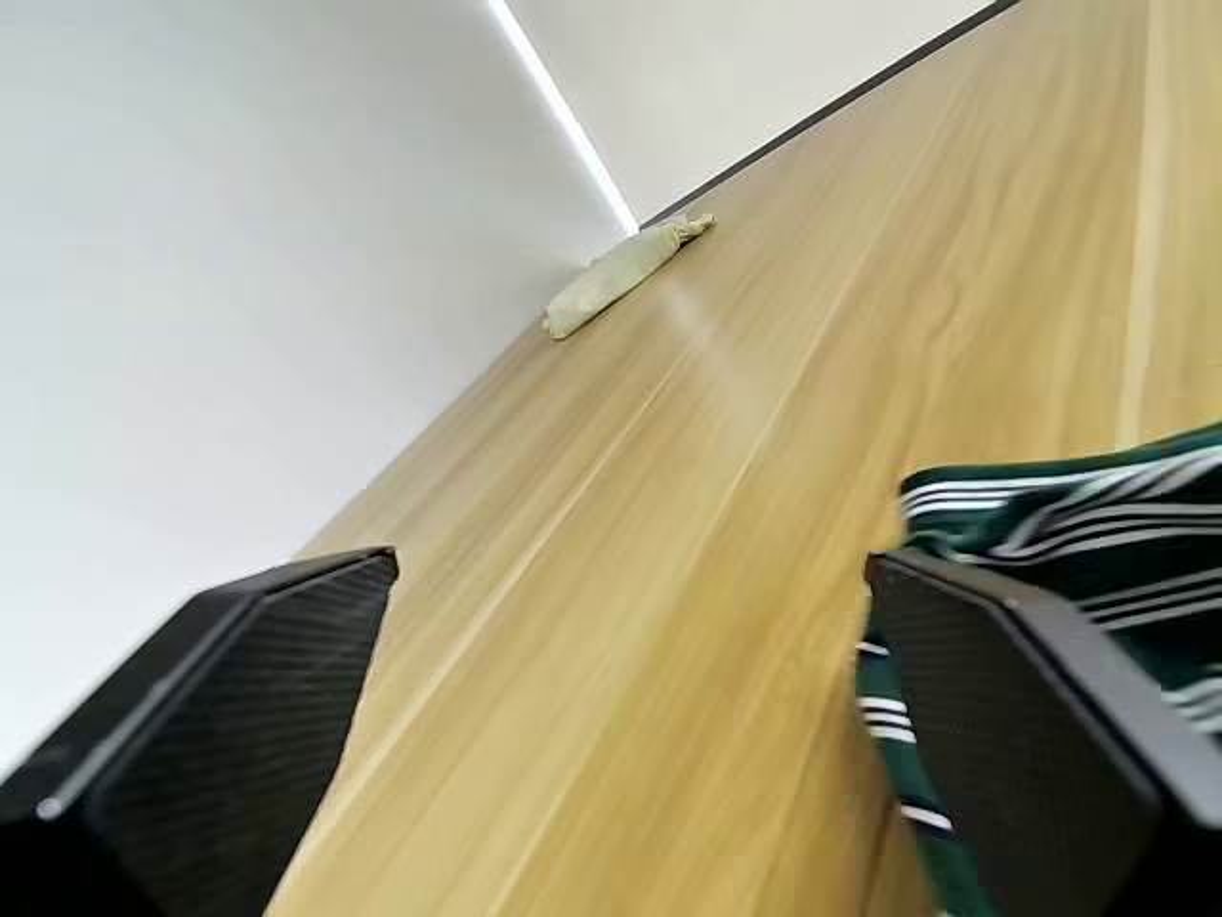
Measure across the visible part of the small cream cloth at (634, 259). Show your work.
True span ≈ 19.9 cm
Edge pixels: (544, 327), (686, 220)
Span in pixels = sqrt((686 - 544)^2 + (327 - 220)^2) = 178 px
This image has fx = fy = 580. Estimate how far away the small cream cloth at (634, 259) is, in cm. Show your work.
Distance from the camera = focal length * true span / span in pixels = 580 * 19.9 / 178 = 64.8 cm
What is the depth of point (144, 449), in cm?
54.7
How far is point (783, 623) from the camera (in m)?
0.19
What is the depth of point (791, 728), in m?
0.16
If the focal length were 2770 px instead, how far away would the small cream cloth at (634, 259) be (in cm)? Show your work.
Distance from the camera = focal length * true span / span in pixels = 2770 * 19.9 / 178 = 309.7 cm
